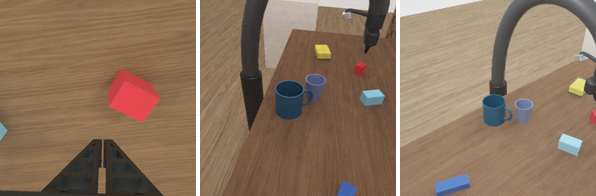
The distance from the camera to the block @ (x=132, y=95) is 216 mm.
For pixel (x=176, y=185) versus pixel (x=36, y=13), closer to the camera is pixel (x=36, y=13).
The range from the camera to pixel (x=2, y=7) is 221 mm.
